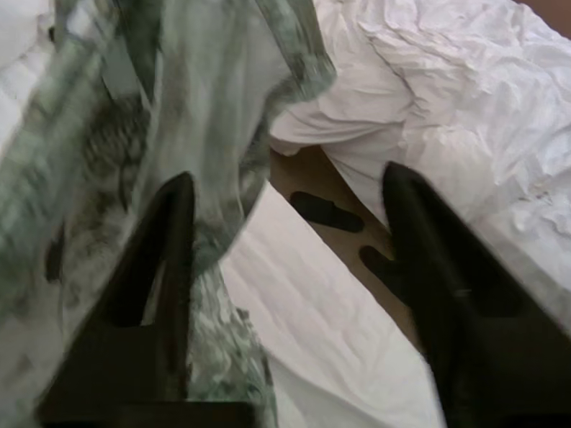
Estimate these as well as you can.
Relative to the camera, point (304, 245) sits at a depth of 82.4 centimeters.
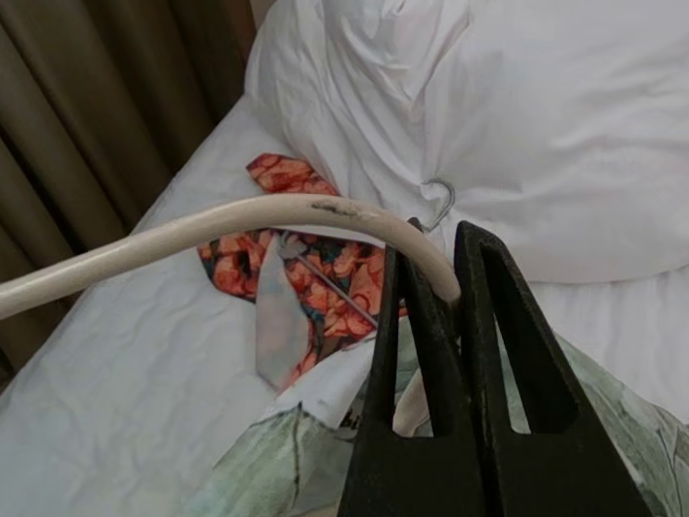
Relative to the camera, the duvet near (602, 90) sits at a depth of 78.5 centimeters.
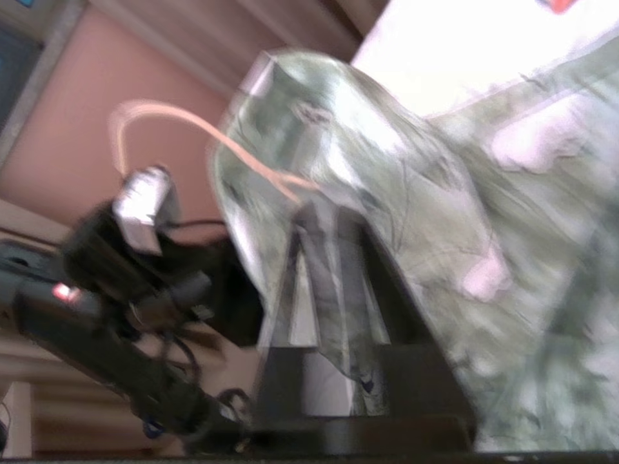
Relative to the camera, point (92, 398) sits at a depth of 165.2 centimeters.
